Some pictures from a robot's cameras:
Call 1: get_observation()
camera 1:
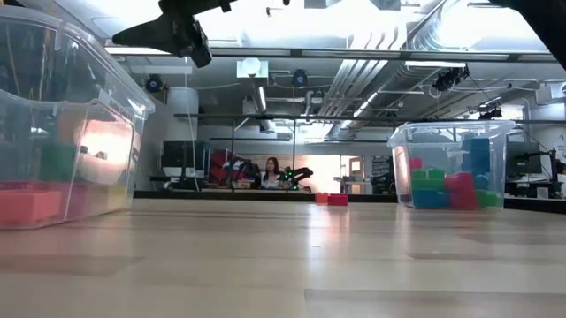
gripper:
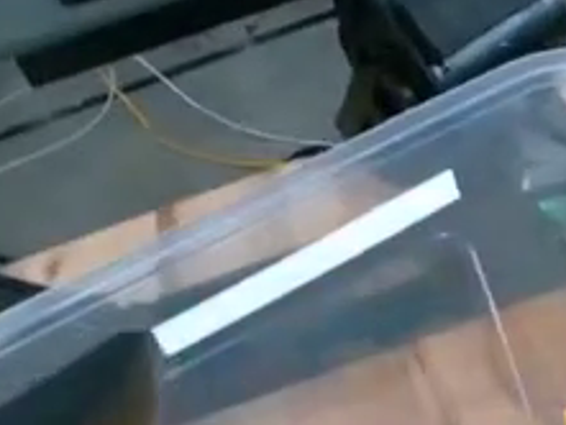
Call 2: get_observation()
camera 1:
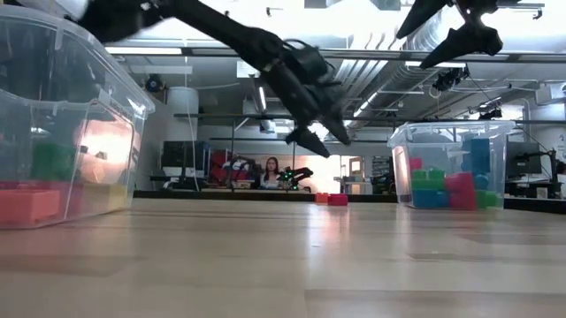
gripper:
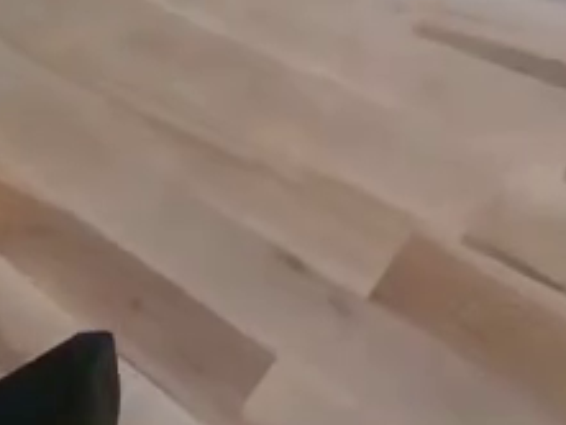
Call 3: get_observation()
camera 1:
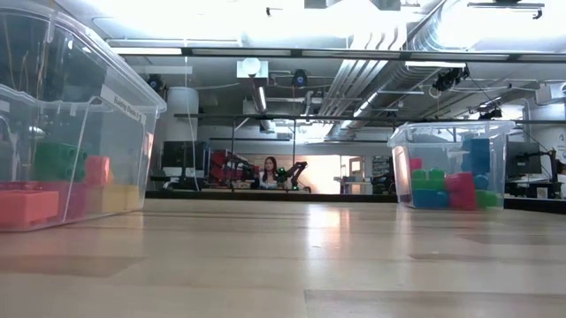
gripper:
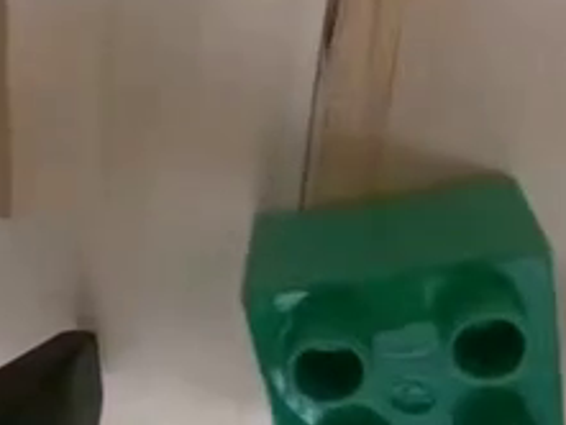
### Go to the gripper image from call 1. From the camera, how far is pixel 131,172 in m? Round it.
2.27

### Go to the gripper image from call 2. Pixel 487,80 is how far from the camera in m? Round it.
0.41

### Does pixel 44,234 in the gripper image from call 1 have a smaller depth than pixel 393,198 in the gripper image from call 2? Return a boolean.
False

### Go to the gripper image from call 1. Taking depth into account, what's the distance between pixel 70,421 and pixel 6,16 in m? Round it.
0.75

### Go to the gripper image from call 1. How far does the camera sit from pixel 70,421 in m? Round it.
0.08

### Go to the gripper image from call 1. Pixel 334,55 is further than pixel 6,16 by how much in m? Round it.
1.67

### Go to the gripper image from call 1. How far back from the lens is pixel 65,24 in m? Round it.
0.70

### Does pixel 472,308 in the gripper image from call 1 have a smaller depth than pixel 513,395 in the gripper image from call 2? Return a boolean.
False

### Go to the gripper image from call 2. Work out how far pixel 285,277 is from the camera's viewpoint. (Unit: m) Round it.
0.39

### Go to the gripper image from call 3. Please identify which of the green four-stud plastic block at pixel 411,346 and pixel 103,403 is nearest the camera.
green four-stud plastic block at pixel 411,346

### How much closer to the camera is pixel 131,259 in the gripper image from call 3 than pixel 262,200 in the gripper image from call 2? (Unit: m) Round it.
0.32

